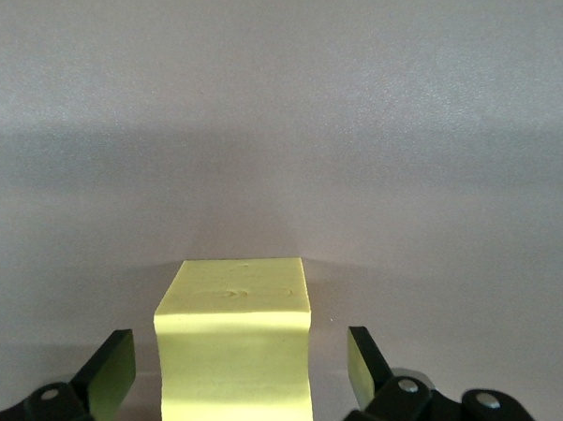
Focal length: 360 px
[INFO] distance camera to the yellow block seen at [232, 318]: 5 in.
